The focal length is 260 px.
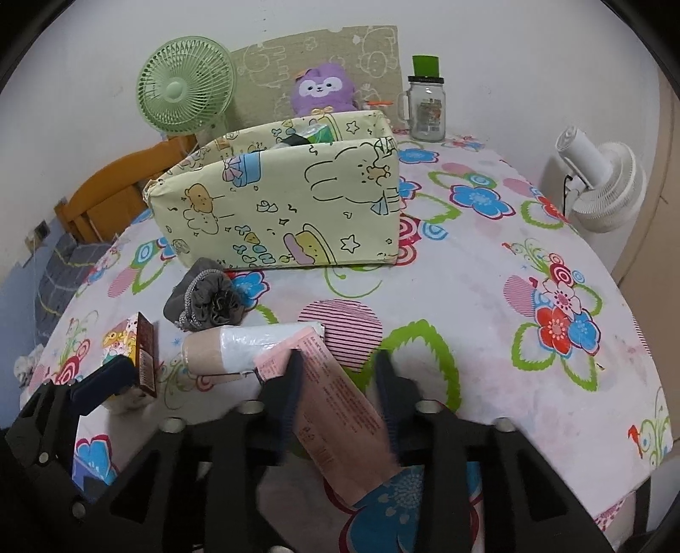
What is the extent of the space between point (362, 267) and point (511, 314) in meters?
0.12

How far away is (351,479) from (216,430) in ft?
0.22

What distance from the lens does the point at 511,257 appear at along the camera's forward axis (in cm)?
19.0

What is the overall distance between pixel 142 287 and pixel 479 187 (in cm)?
42.3

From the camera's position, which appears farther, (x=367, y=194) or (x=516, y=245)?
(x=516, y=245)

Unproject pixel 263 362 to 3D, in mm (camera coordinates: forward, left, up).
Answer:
(139, 42, -40)

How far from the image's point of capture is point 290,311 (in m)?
0.18

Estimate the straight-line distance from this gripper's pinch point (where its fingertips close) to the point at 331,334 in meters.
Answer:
0.04

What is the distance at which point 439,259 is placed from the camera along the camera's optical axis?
0.653 feet

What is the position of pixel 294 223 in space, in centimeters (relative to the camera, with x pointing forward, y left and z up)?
(17.3, 3.0, 4.7)

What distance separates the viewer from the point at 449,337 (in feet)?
0.49

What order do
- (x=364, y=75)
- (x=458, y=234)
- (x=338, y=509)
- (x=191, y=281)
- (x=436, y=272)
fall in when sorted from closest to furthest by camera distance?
(x=338, y=509), (x=191, y=281), (x=436, y=272), (x=458, y=234), (x=364, y=75)

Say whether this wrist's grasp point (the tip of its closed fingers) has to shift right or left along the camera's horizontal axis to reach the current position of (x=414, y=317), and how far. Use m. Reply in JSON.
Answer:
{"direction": "right", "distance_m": 0.048}

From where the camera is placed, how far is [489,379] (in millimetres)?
126

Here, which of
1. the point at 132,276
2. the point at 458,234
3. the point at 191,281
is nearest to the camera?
the point at 191,281

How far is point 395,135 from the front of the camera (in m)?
0.49

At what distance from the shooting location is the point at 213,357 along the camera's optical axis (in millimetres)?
143

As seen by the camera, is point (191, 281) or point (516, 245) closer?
point (191, 281)

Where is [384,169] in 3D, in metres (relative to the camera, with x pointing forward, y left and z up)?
(0.141, -0.027, 0.072)

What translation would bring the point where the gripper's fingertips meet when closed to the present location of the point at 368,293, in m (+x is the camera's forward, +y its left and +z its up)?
(0.055, -0.020, 0.035)

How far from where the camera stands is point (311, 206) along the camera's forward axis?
163mm

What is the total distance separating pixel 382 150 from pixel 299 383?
0.13 m

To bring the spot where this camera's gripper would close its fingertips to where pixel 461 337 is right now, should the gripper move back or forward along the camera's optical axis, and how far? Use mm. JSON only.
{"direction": "forward", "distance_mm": 20}

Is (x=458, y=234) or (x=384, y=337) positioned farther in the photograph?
(x=458, y=234)

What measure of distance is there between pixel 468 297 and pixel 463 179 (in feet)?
0.72

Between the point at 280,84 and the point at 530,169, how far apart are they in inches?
28.37

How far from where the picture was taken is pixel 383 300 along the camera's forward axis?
0.18 meters
